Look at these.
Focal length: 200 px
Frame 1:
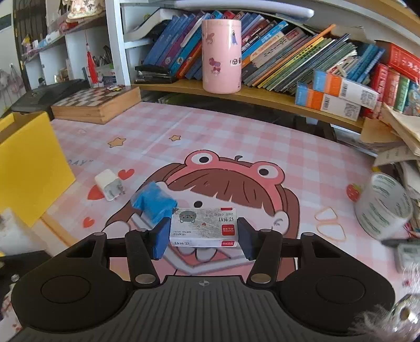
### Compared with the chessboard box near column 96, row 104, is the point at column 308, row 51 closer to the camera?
yes

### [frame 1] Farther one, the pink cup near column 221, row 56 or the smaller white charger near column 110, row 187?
pink cup

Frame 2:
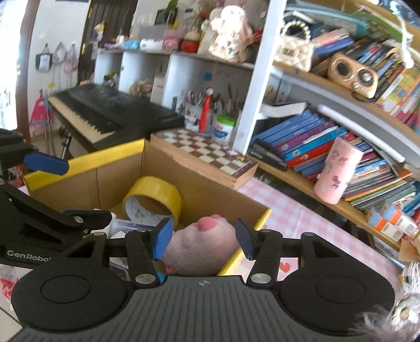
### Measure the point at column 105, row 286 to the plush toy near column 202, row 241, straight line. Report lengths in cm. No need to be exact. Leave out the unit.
16

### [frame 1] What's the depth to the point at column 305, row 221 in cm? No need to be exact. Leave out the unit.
19

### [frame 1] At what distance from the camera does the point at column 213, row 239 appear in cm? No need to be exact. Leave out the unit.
13

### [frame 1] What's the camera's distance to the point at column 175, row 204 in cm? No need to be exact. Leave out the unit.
20

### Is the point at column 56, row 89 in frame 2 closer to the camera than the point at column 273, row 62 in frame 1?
no

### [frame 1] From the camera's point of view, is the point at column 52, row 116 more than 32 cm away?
yes

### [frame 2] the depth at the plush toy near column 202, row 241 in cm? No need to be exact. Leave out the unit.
20

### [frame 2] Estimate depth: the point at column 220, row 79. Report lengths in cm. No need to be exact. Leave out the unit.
84

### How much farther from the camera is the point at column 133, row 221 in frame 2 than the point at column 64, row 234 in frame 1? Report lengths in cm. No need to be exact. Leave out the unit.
11

